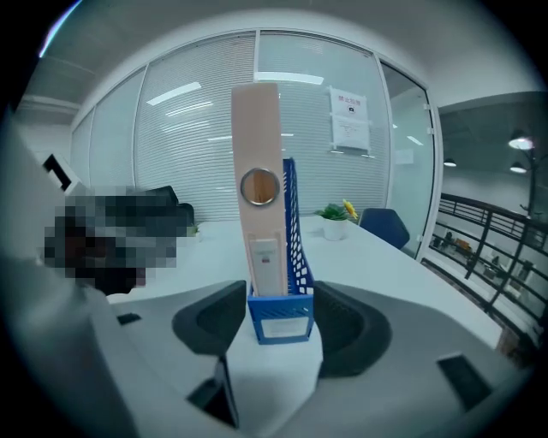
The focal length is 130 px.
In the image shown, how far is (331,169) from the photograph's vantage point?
85.4 centimetres

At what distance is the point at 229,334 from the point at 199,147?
1.034 metres

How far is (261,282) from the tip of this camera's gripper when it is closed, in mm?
36

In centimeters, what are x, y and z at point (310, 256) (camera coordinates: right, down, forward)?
(11.1, 13.3, 43.6)

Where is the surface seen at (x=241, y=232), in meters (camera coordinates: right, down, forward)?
(-0.205, 0.076, 0.684)

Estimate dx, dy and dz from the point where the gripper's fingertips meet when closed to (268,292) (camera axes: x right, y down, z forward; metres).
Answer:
(-0.005, 0.035, 0.033)

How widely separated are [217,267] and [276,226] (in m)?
0.373

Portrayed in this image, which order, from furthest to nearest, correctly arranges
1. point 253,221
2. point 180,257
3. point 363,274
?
point 180,257 → point 363,274 → point 253,221

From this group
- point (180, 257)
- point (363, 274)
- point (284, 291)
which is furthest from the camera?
point (180, 257)

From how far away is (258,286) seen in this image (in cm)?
13.6

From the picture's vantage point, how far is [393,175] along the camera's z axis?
2.819 ft

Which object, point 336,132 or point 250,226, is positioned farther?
point 336,132

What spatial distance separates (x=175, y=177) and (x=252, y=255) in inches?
41.49

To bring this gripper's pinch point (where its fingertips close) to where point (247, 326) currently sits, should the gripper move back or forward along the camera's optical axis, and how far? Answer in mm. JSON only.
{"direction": "forward", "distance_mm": 108}

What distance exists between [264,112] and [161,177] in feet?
3.790

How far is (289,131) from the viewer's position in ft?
2.524

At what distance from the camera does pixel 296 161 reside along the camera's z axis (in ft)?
2.717

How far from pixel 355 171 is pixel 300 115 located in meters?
0.571

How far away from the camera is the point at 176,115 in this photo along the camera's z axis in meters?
0.654

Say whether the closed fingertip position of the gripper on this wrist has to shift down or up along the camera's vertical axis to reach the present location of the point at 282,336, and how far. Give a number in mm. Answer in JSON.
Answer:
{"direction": "down", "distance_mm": 129}

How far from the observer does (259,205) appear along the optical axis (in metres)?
0.108

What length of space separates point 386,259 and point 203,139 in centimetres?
119.2

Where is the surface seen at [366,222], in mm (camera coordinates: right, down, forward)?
(602, 31, 793)

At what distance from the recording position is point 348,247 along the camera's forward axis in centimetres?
46.8

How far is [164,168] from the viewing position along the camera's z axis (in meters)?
0.757

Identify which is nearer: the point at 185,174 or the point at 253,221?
the point at 253,221

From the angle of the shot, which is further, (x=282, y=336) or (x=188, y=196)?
(x=188, y=196)
